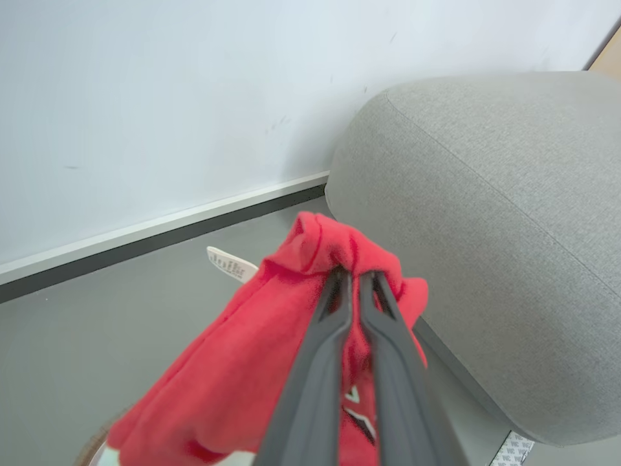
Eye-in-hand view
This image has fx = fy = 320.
Prompt: From the camera's viewpoint, is pixel column 9, row 300 closer in than pixel column 543, row 430? Answer yes or no.
Response: No.

Prompt: Is it pixel column 125, row 340 or pixel column 565, row 444 that's closer to the camera?
Response: Pixel column 565, row 444.

Prompt: Do you think pixel column 398, row 208 or pixel column 378, row 46 is closer to the camera?
Response: Pixel column 398, row 208.

Prompt: How far does pixel column 165, row 63 lie from the point of view of this shot?
Response: 397 mm.

